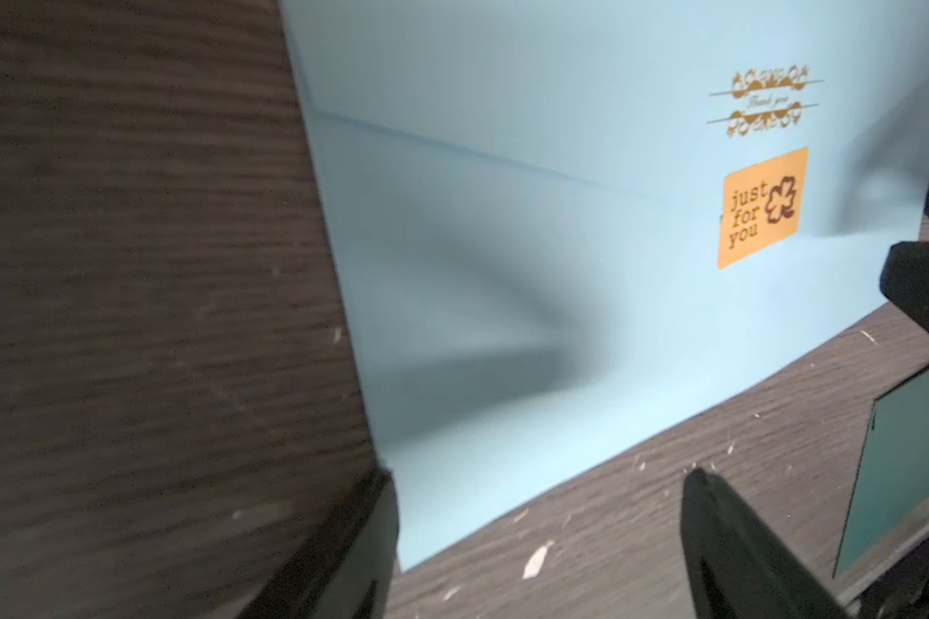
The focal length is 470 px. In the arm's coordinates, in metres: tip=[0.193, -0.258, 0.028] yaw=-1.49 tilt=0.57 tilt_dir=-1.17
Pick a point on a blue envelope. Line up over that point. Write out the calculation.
Blue envelope: at (623, 174)
Where the gripper would land: (494, 457)
Error right in the picture ≈ 0.033 m
Error up in the picture ≈ 0.059 m
Picture right, in the arm's axes = (cos(yaw), sin(yaw)) = (cos(-1.49), sin(-1.49)) = (0.081, -0.997)
Picture up, in the arm's axes = (-sin(yaw), cos(yaw)) = (0.997, 0.081)
Move = error right · picture right + error up · picture up = 0.033 · (0.081, -0.997) + 0.059 · (0.997, 0.081) = (0.061, -0.028) m
Goal = tip + move = (0.193, -0.258) + (0.061, -0.028) = (0.254, -0.286) m
Length of the move = √(0.061² + (-0.028)²) = 0.067 m
Already lined up (within 0.02 m)? 0.067 ≥ 0.02, so no
